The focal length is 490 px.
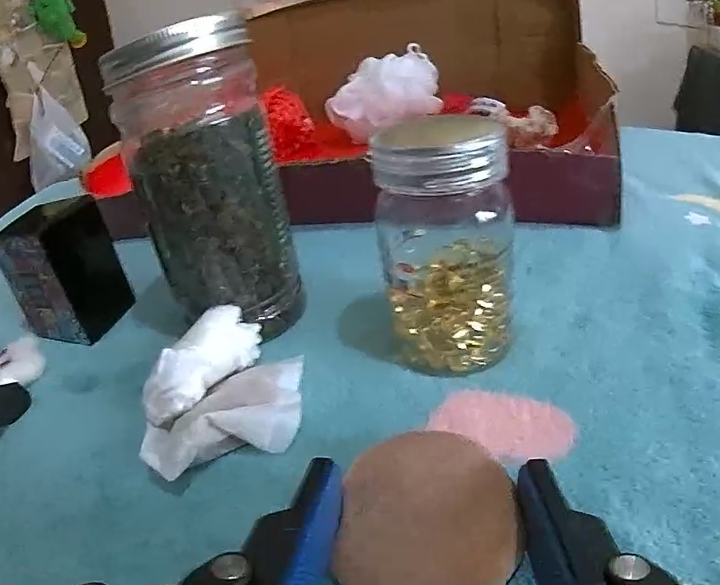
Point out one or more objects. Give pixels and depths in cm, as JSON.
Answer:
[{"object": "round tan sponge", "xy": [431, 533], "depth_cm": 10.2}]

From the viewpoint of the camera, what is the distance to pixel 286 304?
20.1cm

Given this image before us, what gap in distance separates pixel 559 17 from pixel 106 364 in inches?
17.55

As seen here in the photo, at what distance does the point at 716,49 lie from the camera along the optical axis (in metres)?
0.881

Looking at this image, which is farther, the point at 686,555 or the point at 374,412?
the point at 374,412

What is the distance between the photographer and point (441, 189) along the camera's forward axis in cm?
13.0

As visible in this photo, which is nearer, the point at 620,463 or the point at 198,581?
the point at 198,581

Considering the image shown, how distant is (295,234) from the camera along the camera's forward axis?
0.282m

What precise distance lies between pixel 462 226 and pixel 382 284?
3.36 inches

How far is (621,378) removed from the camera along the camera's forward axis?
0.467 feet

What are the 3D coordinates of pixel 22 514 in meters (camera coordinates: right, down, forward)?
(-0.131, 0.076, 0.138)

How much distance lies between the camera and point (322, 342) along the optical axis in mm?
191

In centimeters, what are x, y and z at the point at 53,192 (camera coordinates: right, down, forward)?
(-46.1, -15.9, 62.1)

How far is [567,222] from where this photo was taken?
0.237 metres

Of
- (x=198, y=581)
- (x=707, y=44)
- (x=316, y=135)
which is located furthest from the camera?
(x=707, y=44)

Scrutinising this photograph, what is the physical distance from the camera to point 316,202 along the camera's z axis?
273 mm

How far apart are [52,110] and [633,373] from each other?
5.192 ft

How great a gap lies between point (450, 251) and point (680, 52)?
133.2 cm
